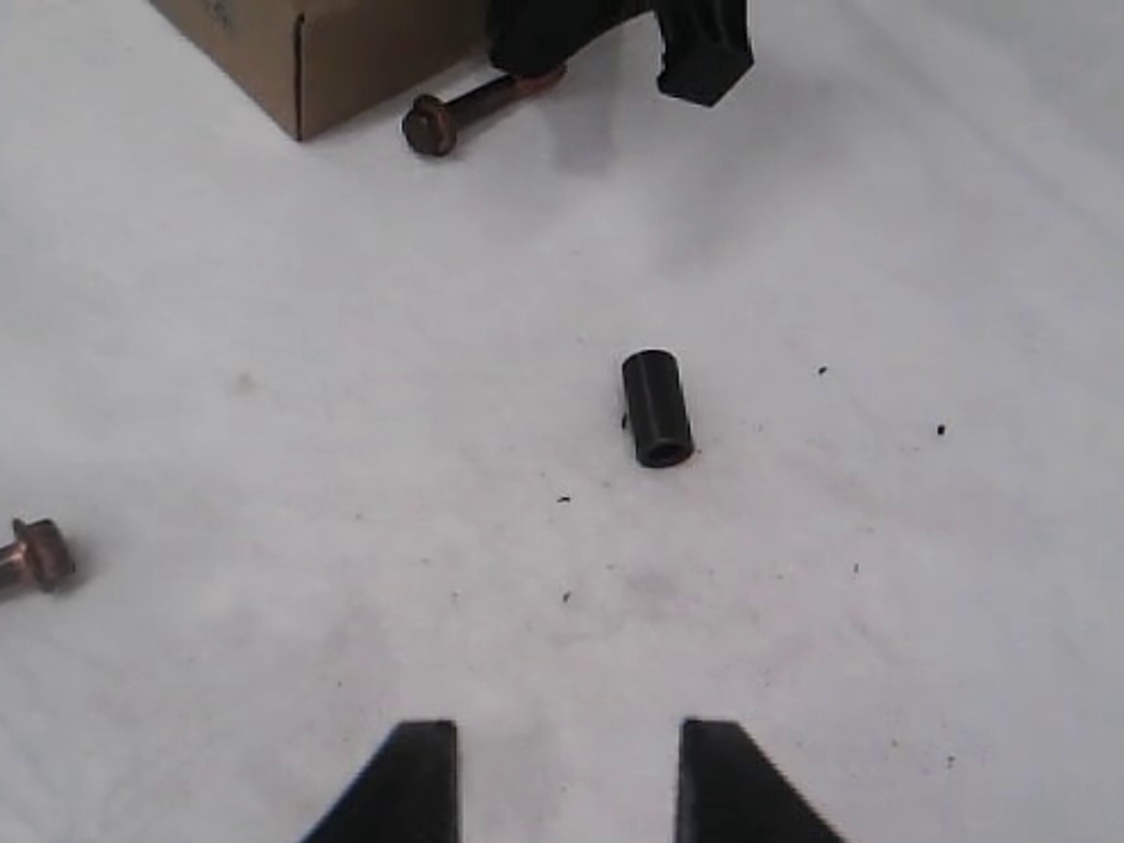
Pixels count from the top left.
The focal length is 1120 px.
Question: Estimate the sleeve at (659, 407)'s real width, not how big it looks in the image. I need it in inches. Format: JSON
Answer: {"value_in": 0.8}

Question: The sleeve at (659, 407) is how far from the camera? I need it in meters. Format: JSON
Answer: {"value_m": 0.339}

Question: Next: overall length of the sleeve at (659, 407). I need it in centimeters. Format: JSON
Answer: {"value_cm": 3.7}

